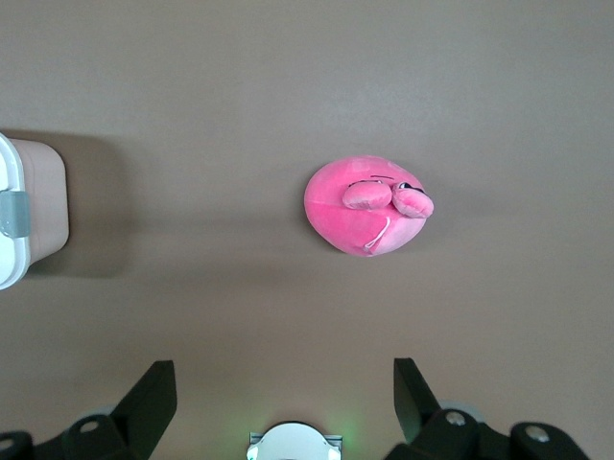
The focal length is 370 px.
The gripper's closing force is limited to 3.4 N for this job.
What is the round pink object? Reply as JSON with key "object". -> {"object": "plush toy"}
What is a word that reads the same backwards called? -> A word that reads the same backwards is called a palindrome.
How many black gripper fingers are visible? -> Two fingers
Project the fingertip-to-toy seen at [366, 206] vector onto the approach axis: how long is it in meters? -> About 0.301 meters along the axis.
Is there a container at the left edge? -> Yes, a container is partly visible at the left edge.
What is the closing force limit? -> 3.4 N
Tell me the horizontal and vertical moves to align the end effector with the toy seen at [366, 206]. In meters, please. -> Move 0.083 meters to the right and 0.056 meters up to align with the toy seen at [366, 206].
